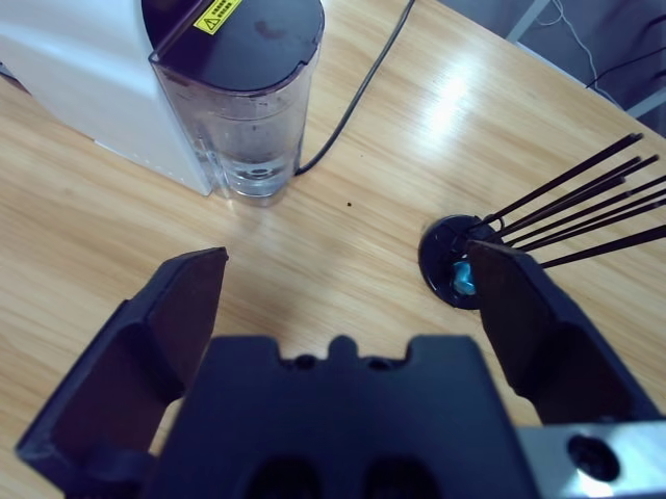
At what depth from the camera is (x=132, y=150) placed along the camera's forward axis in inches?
11.16

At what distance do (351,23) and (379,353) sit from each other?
0.418 m

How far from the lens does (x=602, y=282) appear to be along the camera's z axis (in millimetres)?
392

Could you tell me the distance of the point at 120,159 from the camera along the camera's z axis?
31.0cm

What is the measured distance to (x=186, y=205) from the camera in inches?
12.33

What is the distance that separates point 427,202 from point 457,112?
0.140 meters

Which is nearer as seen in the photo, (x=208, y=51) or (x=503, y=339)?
(x=503, y=339)

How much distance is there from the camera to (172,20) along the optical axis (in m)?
0.165

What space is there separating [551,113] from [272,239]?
17.01 inches

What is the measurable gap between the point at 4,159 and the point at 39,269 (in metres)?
0.121

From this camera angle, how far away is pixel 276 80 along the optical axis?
0.562ft

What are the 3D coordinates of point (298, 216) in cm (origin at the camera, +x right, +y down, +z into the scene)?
(-4.7, -5.2, 33.4)

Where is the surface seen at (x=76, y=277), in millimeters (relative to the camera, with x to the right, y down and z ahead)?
(-242, 11, 279)

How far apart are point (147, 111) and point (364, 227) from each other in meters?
0.219

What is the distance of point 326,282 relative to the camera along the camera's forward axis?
32.5 cm

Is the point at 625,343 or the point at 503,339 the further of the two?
the point at 625,343

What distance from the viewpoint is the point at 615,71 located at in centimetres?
165.5

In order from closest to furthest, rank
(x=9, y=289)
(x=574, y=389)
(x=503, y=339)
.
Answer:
(x=574, y=389), (x=503, y=339), (x=9, y=289)

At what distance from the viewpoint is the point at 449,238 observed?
35.0 cm

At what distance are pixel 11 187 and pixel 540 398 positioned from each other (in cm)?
43.3

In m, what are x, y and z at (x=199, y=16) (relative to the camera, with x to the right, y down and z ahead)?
(-0.080, -0.140, 0.171)

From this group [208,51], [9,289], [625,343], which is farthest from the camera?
[625,343]

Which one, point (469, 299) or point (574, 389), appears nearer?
point (574, 389)
